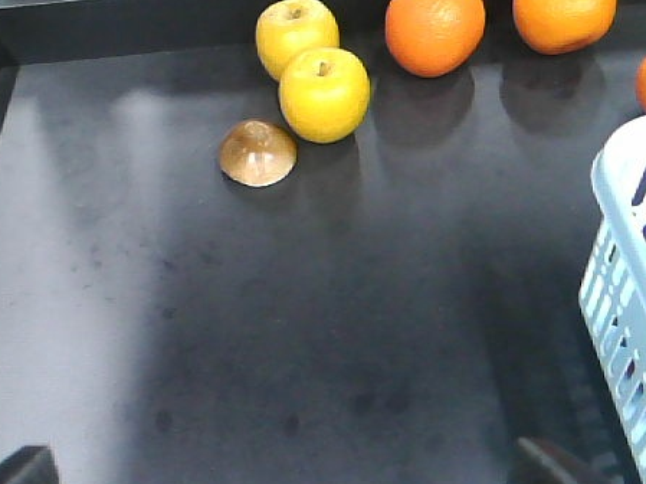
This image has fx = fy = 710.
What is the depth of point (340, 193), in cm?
61.8
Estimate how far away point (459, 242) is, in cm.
57.7
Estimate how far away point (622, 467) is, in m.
0.458
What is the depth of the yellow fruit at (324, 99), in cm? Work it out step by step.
Physical size ~ 8.0 cm
Edge pixels: (324, 48), (324, 143)
Apparent size = 143 - 48 = 95 px
Distance = focal length * physical size / apparent size = 710 * 8.0 / 95 = 59.8 cm
